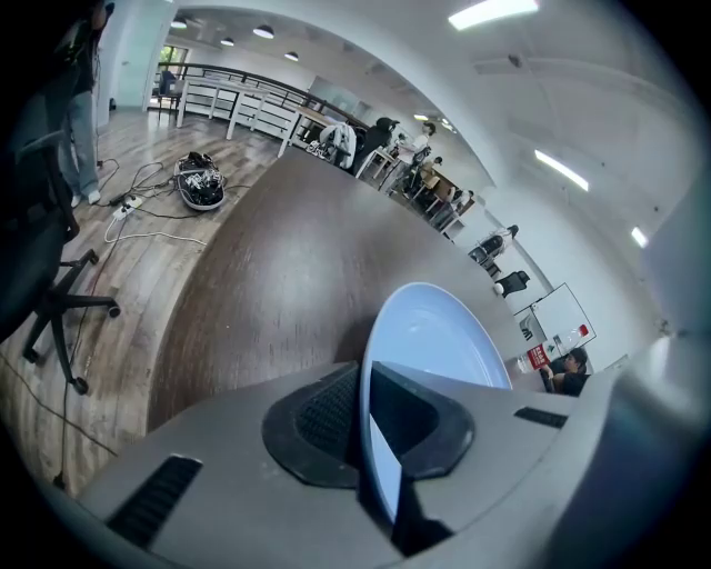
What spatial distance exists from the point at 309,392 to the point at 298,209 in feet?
0.66

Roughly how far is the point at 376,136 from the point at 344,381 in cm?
190.8

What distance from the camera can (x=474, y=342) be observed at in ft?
0.65

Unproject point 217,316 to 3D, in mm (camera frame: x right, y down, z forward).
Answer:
(-90, 21, 87)

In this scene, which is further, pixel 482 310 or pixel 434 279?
pixel 482 310

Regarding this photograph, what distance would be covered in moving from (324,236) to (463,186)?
5.58 metres

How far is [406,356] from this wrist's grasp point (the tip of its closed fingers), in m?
0.05

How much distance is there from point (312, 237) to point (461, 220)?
5133mm

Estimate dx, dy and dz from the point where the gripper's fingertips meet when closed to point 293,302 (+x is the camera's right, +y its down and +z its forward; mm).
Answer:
(-58, -38, 15)

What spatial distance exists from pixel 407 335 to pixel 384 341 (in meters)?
0.03

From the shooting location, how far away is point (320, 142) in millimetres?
1288

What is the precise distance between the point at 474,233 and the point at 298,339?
5001 mm

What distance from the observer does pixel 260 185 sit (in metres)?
0.18

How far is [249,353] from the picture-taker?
87 millimetres

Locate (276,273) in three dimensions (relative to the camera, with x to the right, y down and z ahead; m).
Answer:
(-0.068, -0.007, 0.130)

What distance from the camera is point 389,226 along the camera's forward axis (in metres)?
0.33

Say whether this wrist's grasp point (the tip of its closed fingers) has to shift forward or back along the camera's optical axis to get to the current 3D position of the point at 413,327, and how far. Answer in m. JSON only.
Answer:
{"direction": "forward", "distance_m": 0.052}

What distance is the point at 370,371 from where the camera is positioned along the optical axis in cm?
9.9

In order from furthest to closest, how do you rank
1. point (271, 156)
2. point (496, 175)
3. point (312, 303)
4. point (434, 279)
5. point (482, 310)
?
point (496, 175), point (271, 156), point (482, 310), point (434, 279), point (312, 303)

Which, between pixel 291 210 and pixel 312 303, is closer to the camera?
pixel 312 303

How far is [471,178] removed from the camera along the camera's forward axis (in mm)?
3761

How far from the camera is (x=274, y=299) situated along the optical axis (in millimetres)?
117

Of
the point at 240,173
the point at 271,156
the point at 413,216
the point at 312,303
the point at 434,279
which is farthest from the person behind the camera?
the point at 271,156

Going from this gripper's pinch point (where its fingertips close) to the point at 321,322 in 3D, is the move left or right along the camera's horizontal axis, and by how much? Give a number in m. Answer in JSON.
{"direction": "left", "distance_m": 0.038}

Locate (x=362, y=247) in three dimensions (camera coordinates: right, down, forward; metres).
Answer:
(0.005, -0.048, 0.225)

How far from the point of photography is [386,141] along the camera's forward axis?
129.2 centimetres

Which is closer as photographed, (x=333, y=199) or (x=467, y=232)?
(x=333, y=199)
